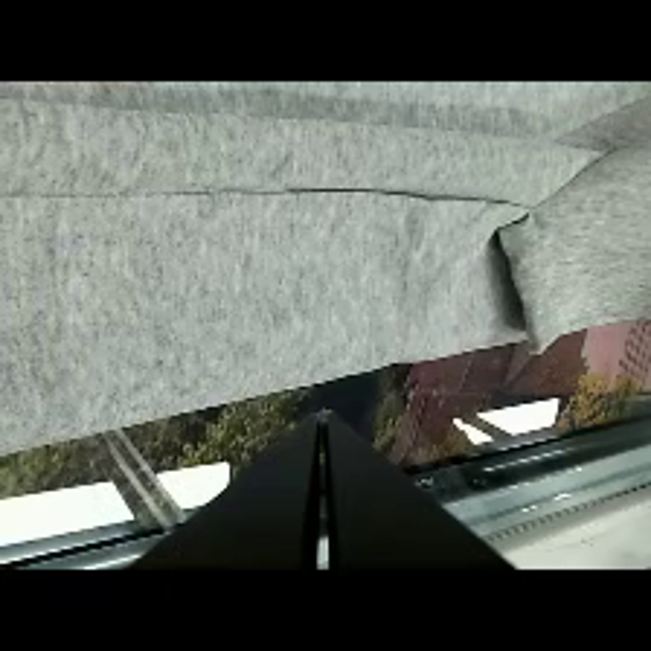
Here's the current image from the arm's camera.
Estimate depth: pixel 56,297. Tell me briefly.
Around 195 millimetres.
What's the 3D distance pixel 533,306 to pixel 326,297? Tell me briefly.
approx 99 millimetres
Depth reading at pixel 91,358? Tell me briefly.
202 millimetres or so.
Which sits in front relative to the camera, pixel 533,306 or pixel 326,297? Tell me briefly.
Closer: pixel 326,297
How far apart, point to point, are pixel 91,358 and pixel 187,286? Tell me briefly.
Around 37 millimetres, point to point.
